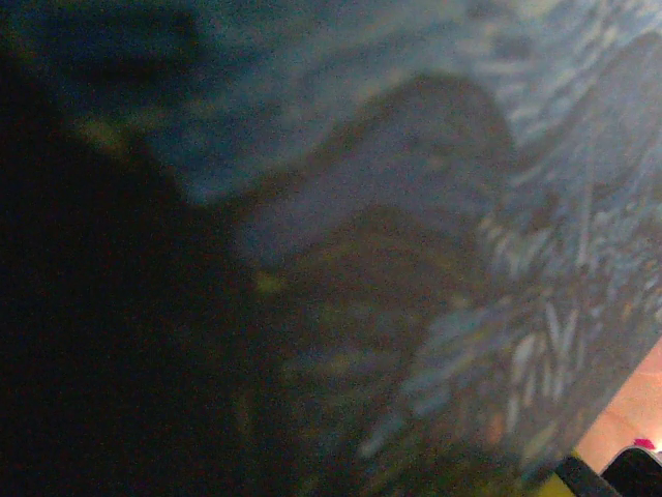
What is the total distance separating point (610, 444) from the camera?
0.217m

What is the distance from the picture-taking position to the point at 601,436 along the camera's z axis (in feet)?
0.716

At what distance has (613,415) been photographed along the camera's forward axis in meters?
0.221

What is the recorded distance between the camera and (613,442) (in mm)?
217
